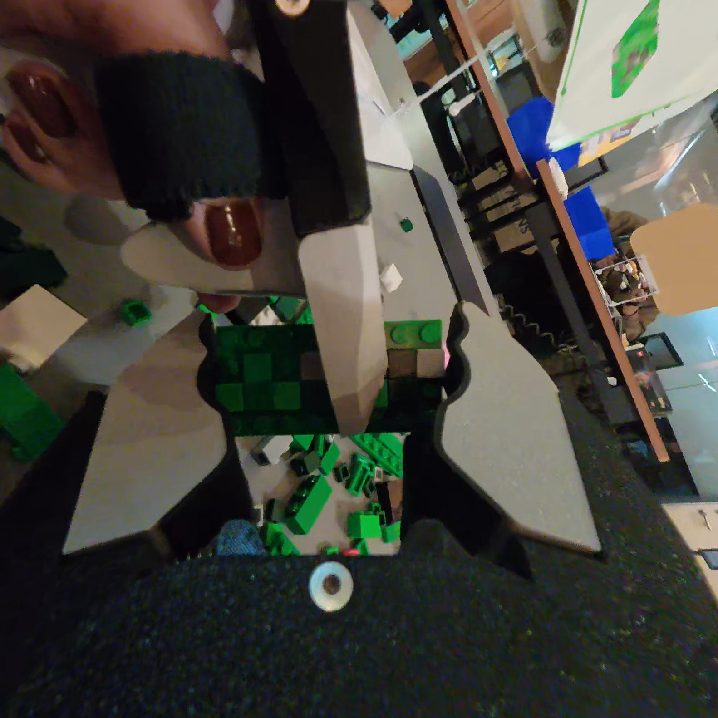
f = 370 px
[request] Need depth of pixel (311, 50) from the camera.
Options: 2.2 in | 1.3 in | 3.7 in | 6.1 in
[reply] 2.2 in
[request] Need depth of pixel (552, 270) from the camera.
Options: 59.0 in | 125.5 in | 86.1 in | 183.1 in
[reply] 59.0 in
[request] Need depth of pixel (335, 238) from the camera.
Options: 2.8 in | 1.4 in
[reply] 2.8 in
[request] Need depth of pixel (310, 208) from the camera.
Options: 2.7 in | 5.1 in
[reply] 2.7 in
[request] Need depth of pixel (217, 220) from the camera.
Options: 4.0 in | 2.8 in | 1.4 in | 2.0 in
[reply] 2.8 in
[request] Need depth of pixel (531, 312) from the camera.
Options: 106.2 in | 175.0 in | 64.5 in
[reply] 64.5 in
